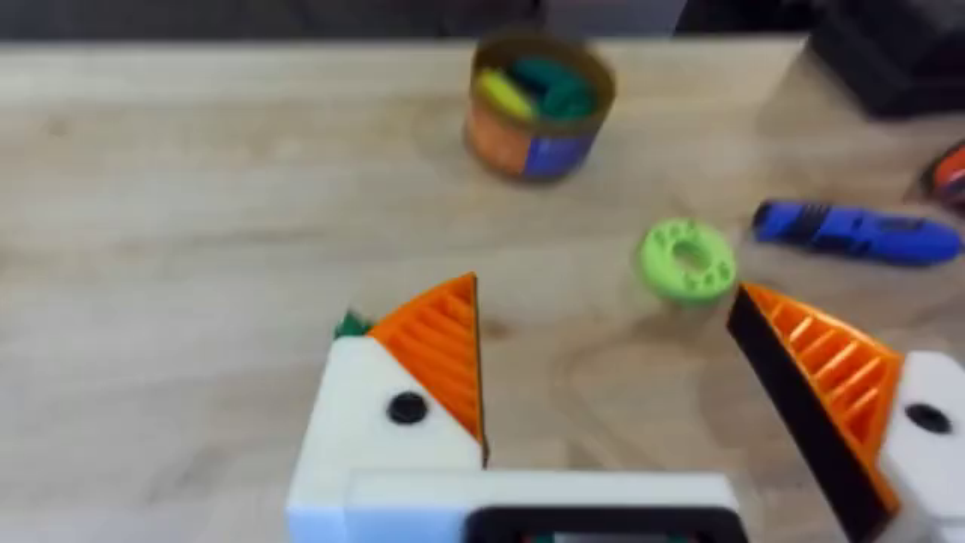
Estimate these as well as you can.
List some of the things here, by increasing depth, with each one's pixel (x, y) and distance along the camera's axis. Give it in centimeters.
1. green object: [352, 325]; 42.6 cm
2. yellow object: [495, 83]; 50.5 cm
3. small round container: [513, 147]; 51.0 cm
4. green object: [564, 94]; 52.0 cm
5. green object: [682, 260]; 53.0 cm
6. blue pen-shaped tool: [851, 231]; 53.5 cm
7. red and black object: [943, 180]; 60.5 cm
8. red and black object: [897, 58]; 65.6 cm

